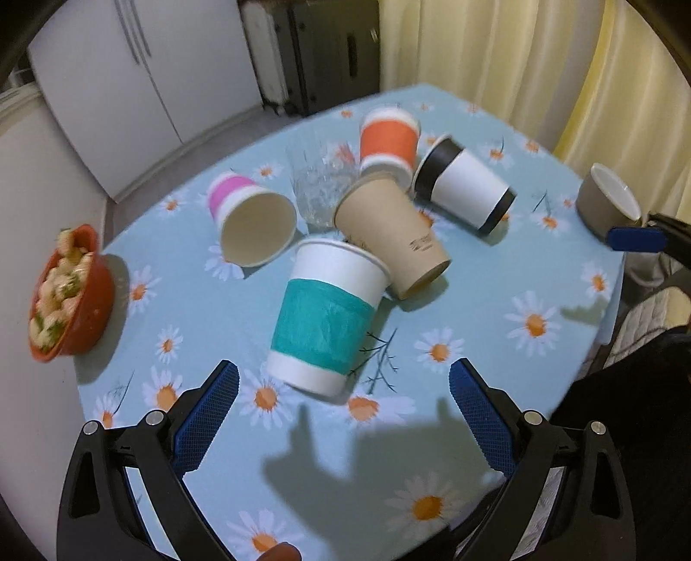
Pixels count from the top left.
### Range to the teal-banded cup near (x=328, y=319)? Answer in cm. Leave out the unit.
14.9

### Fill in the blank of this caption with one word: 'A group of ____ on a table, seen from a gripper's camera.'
Cups

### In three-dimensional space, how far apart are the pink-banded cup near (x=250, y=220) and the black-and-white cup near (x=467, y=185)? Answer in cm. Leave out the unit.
18.8

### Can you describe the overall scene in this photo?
Several cups, some with coloured bands, are grouped on a table covered with a light blue, daisy-patterned cloth. An orange bowl of food sits at the left and a small pale bowl or cup is at the right. Black gripper fingers reach in from the bottom, with pale cabinets and yellowish curtains in the background.

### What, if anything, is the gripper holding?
Nothing; its jaws are open

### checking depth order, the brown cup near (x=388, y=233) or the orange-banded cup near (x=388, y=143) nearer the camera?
brown cup

